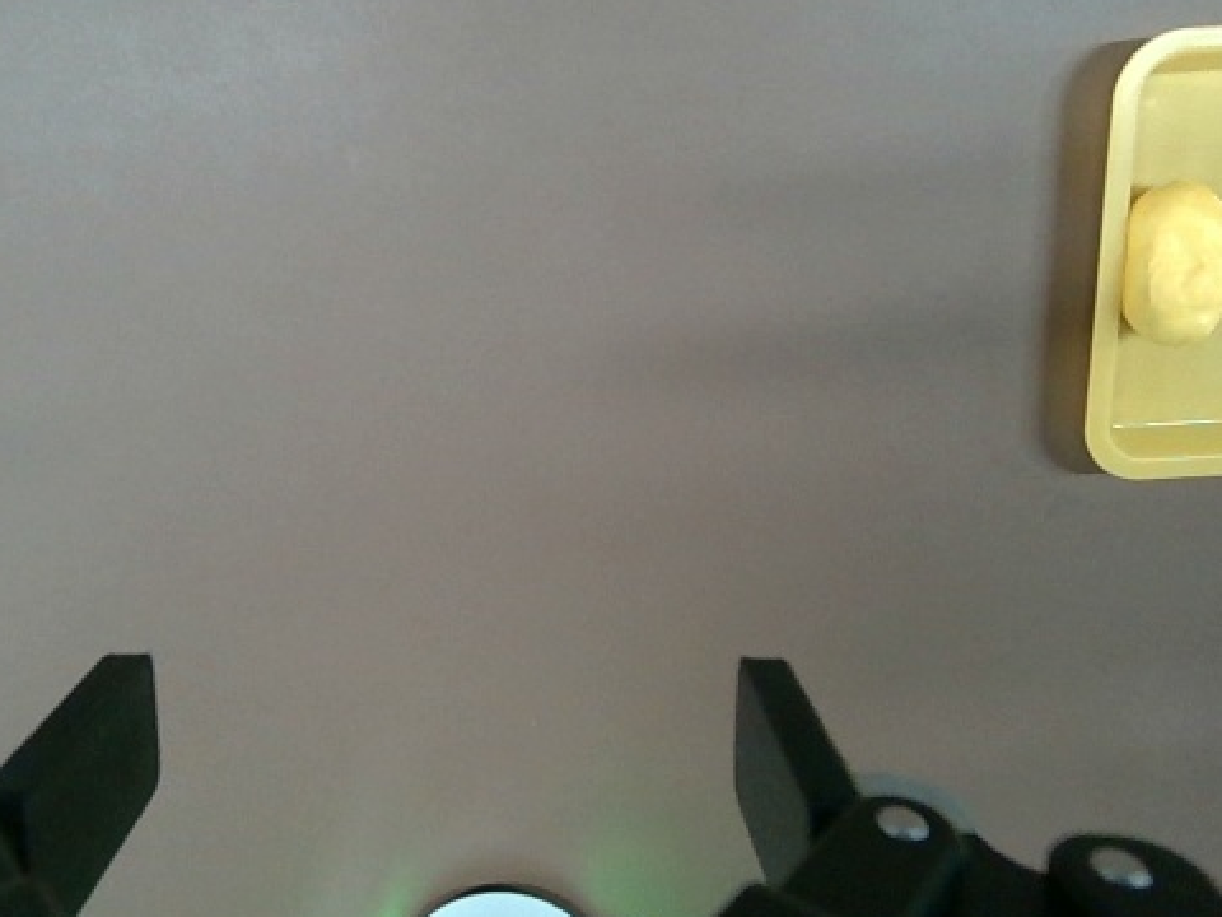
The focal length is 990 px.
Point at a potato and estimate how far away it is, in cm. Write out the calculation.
Pixel: (1179, 261)
Endpoints: (1173, 345), (1188, 183)
Size in the image = √((1188 - 1173)² + (345 - 183)²) = 163 px
Actual size ≈ 9.2 cm
Distance = focal length × actual size / size in the image = 990 × 9.2 / 163 = 55.9 cm
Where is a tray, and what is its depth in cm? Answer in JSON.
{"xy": [1215, 436], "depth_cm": 60.2}
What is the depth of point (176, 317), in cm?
61.3
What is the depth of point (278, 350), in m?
0.62
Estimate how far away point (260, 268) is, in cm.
60.4
